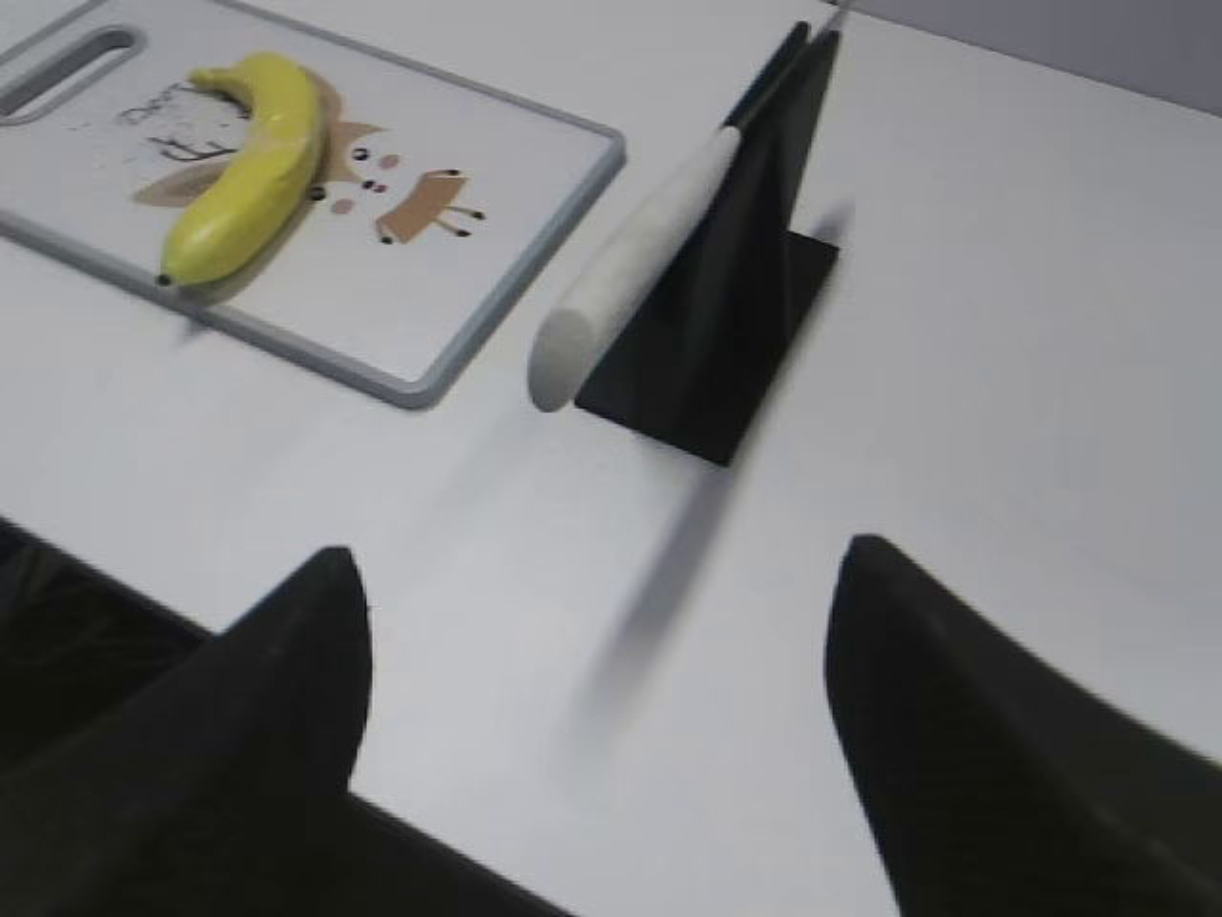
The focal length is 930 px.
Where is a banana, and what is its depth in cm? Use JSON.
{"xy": [239, 214], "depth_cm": 44.8}
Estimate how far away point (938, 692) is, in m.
0.091
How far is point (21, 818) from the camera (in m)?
0.066
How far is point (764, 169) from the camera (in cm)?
37.3
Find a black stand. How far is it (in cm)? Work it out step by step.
Pixel: (684, 377)
Opposite edges: (650, 435), (817, 123)
Size in pixels = sqrt((817 - 650)^2 + (435 - 123)^2) = 354 px
Physical size ≈ 16.6 cm
Depth = focal length * physical size / size in pixels = 930 * 16.6 / 354 = 43.6 cm
